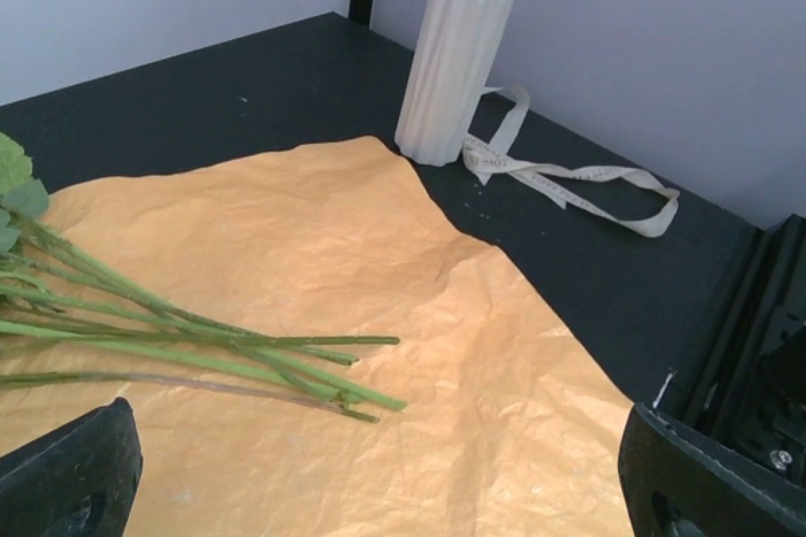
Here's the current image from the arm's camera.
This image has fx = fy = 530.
<question>Which side edge, right or left, would the bouquet located at (7, 259) leave the frame through if it took the shortest horizontal path out?</question>
<answer>Left.</answer>
<question>Shifting the gripper to the camera's right: is that moving closer to the bouquet located at (7, 259)?</question>
<answer>No.</answer>
